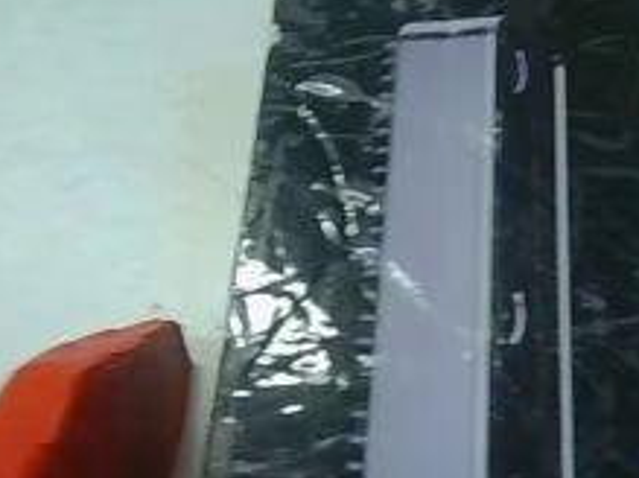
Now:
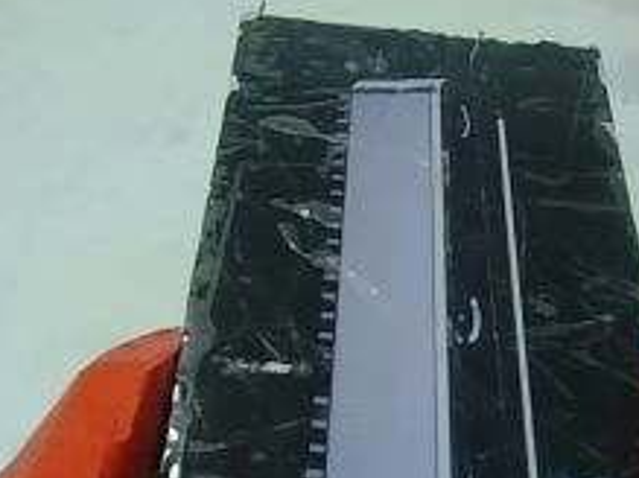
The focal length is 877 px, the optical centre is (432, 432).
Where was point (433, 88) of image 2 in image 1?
moved
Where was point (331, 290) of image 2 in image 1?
moved
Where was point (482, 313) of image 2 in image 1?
moved
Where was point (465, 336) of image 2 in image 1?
moved
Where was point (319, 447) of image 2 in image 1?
moved
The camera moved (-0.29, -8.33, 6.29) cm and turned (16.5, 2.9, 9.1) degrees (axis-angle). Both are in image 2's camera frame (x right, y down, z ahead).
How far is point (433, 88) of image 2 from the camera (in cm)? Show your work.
Same point in image 1: it moved, so can't triangulate
Estimated depth ≈ 14.0 cm
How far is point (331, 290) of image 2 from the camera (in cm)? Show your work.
Same point in image 1: it moved, so can't triangulate
Estimated depth ≈ 11.5 cm
